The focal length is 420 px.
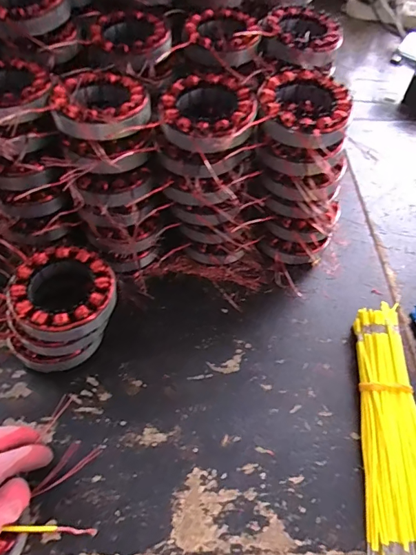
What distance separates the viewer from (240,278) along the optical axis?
0.497 metres

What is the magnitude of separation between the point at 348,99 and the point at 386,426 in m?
0.300

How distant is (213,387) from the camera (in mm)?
421

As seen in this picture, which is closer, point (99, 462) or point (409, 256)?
point (99, 462)

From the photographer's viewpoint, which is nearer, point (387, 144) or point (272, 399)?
point (272, 399)

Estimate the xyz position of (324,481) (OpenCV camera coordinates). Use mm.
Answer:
(102, 178, 373)

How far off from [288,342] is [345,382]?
7.0cm

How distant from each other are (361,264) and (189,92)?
11.20 inches

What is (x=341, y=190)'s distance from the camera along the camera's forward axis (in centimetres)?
59.5

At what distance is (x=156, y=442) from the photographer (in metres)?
0.386

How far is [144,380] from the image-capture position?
0.423 meters

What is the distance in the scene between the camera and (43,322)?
1.163 ft

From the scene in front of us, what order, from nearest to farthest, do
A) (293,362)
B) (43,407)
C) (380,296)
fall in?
(43,407) → (293,362) → (380,296)

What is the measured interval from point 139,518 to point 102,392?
0.377 ft

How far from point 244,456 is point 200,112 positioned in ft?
1.077

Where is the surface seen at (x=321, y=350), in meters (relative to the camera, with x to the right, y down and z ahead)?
(0.121, 0.077, 0.448)

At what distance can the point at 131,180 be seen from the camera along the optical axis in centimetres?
41.1

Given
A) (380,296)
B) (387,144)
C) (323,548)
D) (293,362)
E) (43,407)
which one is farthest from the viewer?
(387,144)

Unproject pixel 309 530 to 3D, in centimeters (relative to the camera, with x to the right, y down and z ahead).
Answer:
(8.3, 20.7, 35.0)

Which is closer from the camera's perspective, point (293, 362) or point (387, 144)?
point (293, 362)

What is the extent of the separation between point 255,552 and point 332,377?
0.173 m

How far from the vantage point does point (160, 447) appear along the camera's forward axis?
1.260 ft

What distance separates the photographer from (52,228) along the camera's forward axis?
0.450 meters
